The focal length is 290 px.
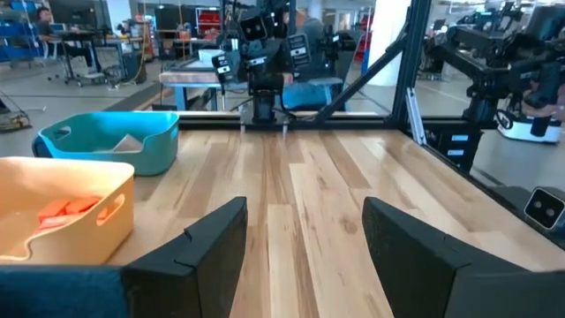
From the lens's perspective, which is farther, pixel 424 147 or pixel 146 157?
pixel 424 147

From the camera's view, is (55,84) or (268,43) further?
(55,84)

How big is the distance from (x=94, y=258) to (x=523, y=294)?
34.4cm

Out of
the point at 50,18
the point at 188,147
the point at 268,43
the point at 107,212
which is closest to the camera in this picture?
the point at 107,212

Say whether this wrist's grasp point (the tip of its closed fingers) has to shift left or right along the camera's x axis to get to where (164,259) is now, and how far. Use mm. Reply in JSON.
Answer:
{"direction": "left", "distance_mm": 36}

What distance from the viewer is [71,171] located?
1.196 feet

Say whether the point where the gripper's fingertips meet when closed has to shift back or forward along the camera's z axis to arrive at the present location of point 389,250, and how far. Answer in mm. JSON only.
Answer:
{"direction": "back", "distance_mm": 23}

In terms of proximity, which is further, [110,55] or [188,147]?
[110,55]

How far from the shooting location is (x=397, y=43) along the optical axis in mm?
698

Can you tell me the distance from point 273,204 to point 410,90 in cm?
50.6

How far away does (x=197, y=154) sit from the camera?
0.59 metres

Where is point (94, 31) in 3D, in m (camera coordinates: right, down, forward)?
(-2.728, -1.866, 4.042)

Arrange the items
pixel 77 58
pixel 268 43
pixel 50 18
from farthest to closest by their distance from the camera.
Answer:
pixel 77 58
pixel 50 18
pixel 268 43

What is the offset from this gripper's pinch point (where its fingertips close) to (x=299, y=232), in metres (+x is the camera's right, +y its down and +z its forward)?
(0.009, 0.073, 0.263)

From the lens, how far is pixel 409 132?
2.457 ft

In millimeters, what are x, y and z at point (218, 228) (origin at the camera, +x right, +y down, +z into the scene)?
(-18, 18, 77)

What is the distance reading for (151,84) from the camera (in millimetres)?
4381

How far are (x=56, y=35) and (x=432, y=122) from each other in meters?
5.21

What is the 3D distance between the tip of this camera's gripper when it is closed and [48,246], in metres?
0.26

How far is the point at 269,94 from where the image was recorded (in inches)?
27.90

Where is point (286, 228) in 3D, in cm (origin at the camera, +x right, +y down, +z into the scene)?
(0.2, 8.8, 37.9)

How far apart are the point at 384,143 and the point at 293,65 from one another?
0.965 ft

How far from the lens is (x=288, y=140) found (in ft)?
2.21

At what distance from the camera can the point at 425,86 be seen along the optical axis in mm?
4084

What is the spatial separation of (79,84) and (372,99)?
4.69m

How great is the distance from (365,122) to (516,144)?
10.646 feet

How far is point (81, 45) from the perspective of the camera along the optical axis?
425.5cm
